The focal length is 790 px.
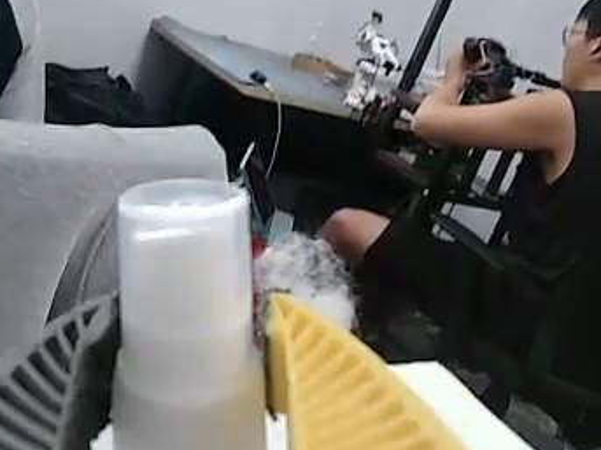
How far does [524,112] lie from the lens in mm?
1669

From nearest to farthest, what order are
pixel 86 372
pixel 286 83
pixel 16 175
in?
pixel 86 372 → pixel 16 175 → pixel 286 83

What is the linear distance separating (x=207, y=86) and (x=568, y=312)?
1.44 metres

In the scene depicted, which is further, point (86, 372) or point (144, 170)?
point (144, 170)

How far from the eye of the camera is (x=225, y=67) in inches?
95.84

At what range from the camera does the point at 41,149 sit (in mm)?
460

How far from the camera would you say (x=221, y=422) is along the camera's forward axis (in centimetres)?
12.0

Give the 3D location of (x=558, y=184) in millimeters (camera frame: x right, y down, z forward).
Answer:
(525, -86, 1697)

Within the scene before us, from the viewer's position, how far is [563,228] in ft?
5.61

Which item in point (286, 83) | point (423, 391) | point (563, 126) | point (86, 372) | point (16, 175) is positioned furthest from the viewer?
point (286, 83)

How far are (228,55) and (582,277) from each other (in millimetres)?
1416

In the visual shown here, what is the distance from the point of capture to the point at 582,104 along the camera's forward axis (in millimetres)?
1668

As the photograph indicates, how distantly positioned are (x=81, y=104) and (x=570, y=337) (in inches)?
52.76

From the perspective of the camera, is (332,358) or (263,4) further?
(263,4)

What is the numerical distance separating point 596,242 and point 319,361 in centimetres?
168.1

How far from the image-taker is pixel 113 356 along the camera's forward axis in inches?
4.70

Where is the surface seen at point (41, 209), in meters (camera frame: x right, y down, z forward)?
(-0.160, -0.009, 0.477)

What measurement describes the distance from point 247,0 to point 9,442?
2.98 meters

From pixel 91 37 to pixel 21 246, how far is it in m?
2.33

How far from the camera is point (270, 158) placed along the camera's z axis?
8.470 feet

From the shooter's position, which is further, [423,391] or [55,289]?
[423,391]

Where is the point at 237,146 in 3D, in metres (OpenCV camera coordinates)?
(-0.208, -0.261, 2.612)

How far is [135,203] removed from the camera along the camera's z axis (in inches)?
4.56
